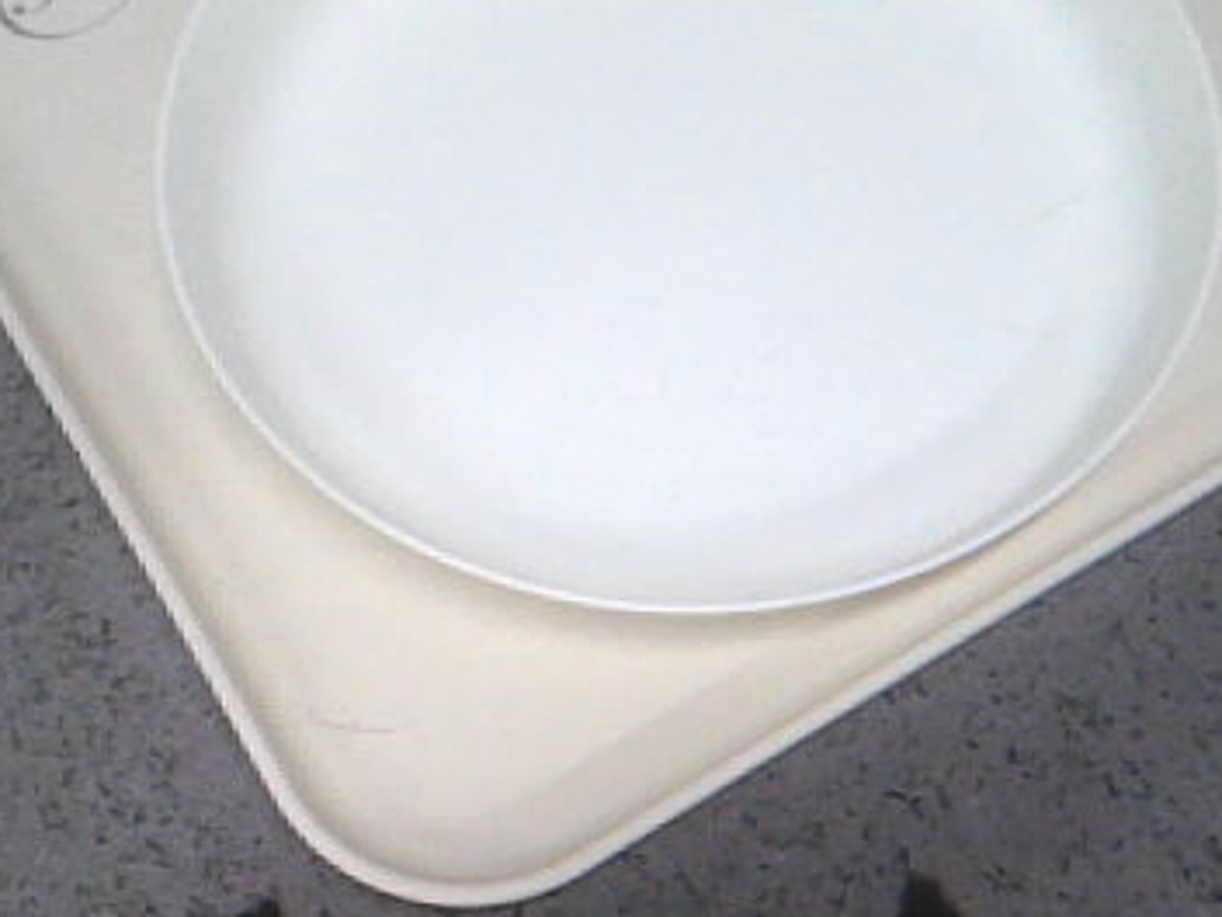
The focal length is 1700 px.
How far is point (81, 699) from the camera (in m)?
0.281
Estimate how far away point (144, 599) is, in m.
0.288
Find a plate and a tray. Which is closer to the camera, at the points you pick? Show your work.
Plate: at (709, 251), depth ~ 31.0 cm
Tray: at (463, 738), depth ~ 27.6 cm
Depths: 27.6 < 31.0
Closer: tray
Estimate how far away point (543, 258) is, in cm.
31.0
